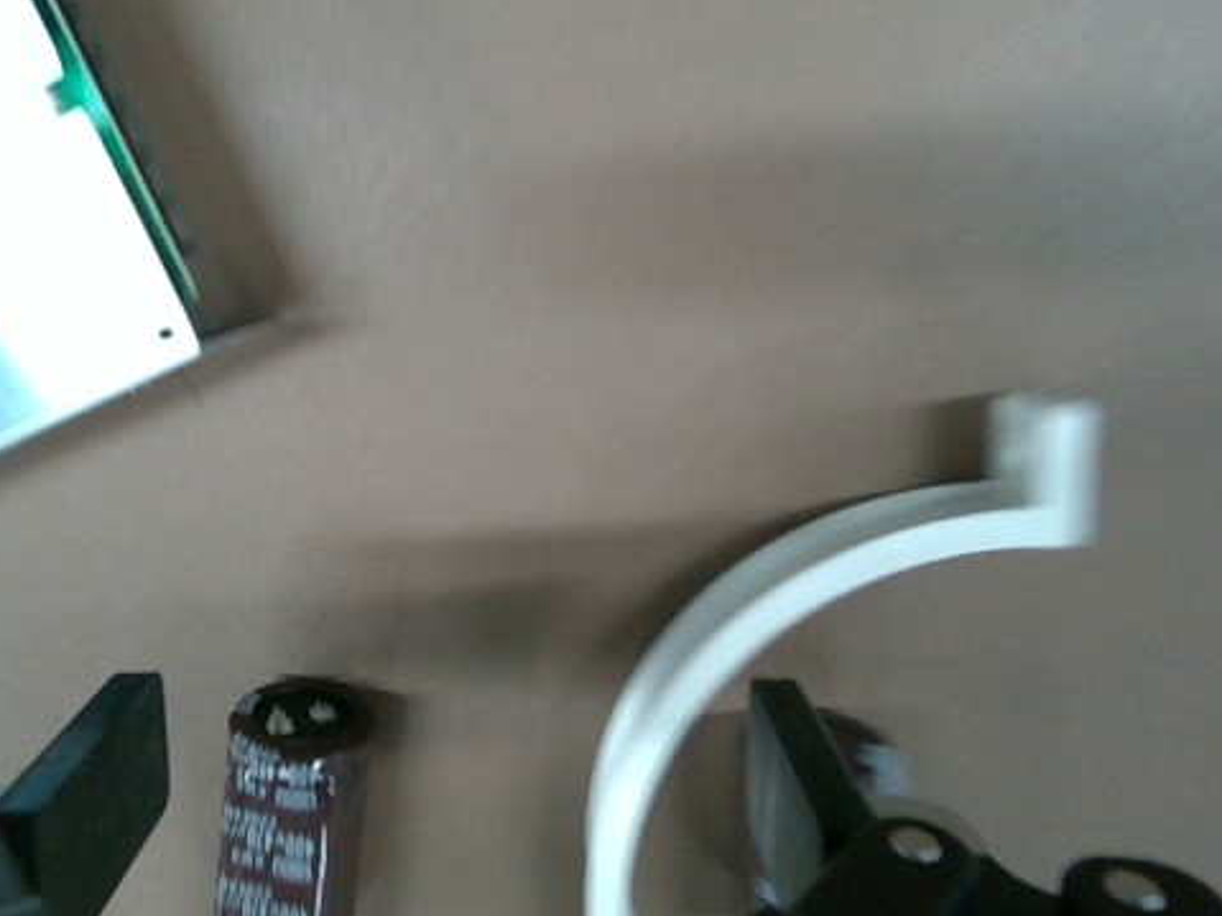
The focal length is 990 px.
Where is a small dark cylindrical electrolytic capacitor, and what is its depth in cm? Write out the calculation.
Location: (297, 756)
Endpoints: (225, 815), (357, 826)
Span in the image = √((357 - 225)² + (826 - 815)²) = 132 px
Real span ≈ 2.7 cm
Depth = focal length × real span / span in the image = 990 × 2.7 / 132 = 20.2 cm
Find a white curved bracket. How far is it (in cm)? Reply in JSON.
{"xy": [1034, 498], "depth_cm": 17.8}
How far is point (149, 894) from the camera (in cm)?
23.3
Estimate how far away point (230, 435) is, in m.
0.213
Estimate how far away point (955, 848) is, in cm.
10.3
